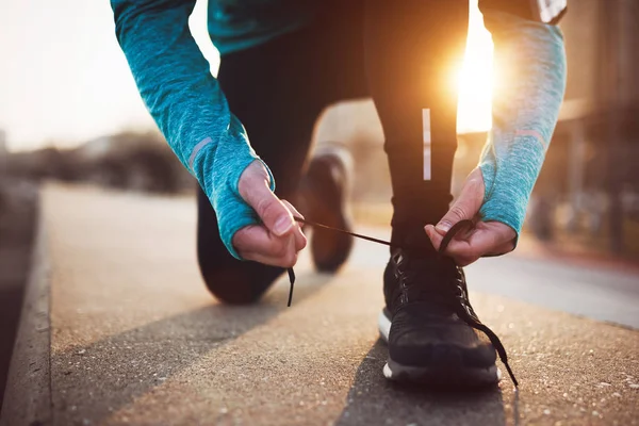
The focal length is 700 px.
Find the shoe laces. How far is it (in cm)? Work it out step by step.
Location: (448, 283)
Edges: (295, 217), (517, 381)
Size in pixels = √((517 - 295)² + (381 - 217)²) = 276 px
True size ≈ 27.7 cm
Depth = focal length · true size / size in pixels = 700 · 27.7 / 276 = 70.3 cm
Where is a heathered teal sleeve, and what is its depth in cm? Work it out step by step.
Location: (520, 112)
Edges: (505, 223), (533, 22)
Size in pixels = √((533 - 505)² + (223 - 22)²) = 203 px
True size ≈ 21.7 cm
Depth = focal length · true size / size in pixels = 700 · 21.7 / 203 = 74.8 cm
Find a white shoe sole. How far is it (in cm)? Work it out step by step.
Location: (437, 374)
Edges: (379, 334), (496, 382)
Size in pixels = √((496 - 379)² + (382 - 334)²) = 126 px
True size ≈ 11.4 cm
Depth = focal length · true size / size in pixels = 700 · 11.4 / 126 = 63.3 cm
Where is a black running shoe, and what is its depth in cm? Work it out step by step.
Location: (433, 323)
Edges: (400, 249), (461, 388)
Size in pixels = √((461 - 400)² + (388 - 249)²) = 152 px
True size ≈ 14.4 cm
Depth = focal length · true size / size in pixels = 700 · 14.4 / 152 = 66.3 cm
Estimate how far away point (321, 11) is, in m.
1.028
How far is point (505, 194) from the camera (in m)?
0.670
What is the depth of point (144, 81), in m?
0.728
